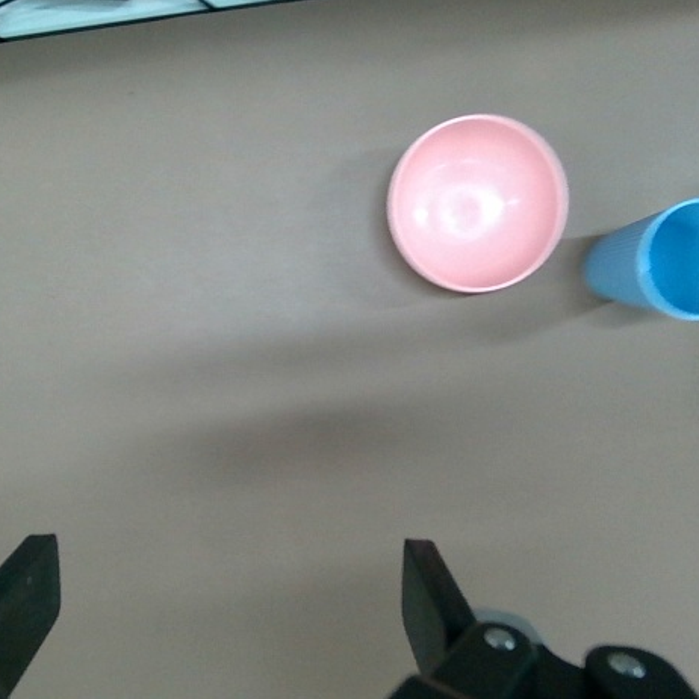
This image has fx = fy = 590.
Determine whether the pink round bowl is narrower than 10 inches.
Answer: yes
